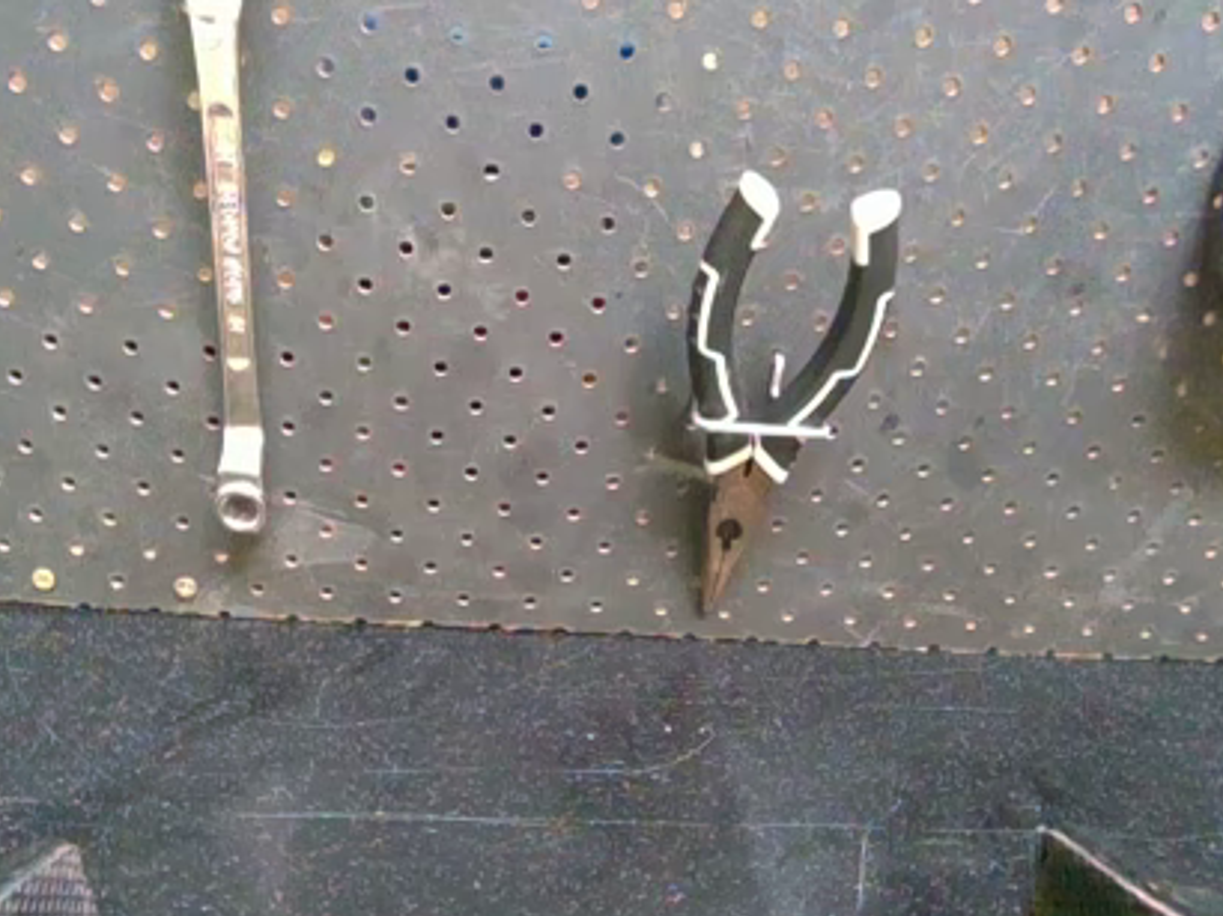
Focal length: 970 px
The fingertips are 14.9cm off the table.
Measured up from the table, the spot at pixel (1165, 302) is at 14.6cm.
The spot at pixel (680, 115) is 18.8cm above the table.
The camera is 23.0cm above the table.
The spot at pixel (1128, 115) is 20.2cm above the table.
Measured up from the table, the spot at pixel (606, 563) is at 3.1cm.
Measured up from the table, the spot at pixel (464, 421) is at 8.4cm.
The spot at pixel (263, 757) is 0.0cm above the table.
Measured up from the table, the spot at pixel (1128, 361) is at 12.4cm.
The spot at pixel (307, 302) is 12.1cm above the table.
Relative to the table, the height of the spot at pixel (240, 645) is 0.0cm.
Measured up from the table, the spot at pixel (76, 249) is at 13.2cm.
